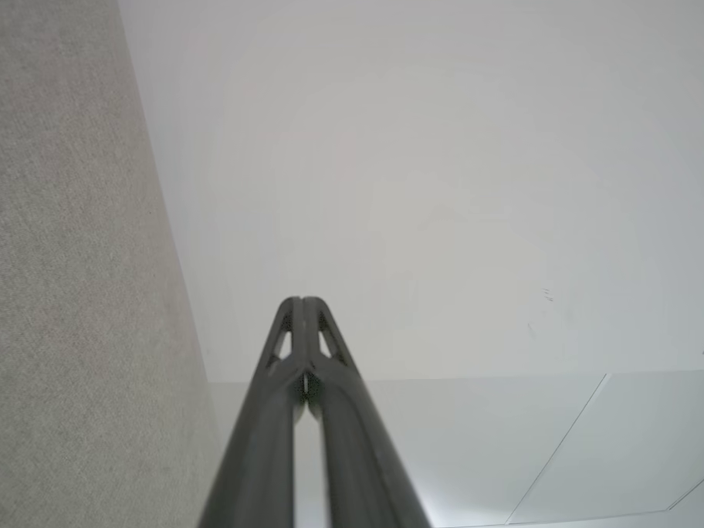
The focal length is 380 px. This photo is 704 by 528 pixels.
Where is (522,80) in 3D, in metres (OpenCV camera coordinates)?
(0.214, -0.231, 0.488)

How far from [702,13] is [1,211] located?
0.700 m

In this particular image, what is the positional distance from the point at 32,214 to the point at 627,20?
61.7cm

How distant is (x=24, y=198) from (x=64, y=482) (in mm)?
152

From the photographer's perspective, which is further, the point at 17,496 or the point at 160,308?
the point at 160,308

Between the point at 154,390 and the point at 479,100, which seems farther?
the point at 479,100

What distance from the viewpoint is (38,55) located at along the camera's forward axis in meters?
0.169

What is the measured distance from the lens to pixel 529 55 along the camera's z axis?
473 mm

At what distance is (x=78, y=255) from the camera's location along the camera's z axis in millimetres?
197

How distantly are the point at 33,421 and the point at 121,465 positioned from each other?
0.293ft

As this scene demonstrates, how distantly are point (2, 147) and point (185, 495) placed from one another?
348 mm

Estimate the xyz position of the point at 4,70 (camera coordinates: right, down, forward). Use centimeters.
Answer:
(-15.9, -8.9, 14.7)

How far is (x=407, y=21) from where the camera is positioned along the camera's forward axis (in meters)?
0.445

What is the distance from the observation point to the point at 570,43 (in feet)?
1.532

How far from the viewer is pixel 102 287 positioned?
0.720 ft

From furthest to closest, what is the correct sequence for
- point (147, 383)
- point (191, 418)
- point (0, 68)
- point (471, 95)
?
point (471, 95), point (191, 418), point (147, 383), point (0, 68)

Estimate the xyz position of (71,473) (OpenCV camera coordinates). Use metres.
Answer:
(-0.154, 0.117, 0.191)

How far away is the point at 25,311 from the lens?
6.35 inches

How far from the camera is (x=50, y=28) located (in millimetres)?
177

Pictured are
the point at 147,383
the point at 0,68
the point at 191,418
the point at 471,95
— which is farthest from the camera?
the point at 471,95

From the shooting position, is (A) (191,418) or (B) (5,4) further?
(A) (191,418)

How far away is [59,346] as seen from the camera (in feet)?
0.602

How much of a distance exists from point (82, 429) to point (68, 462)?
0.71 inches
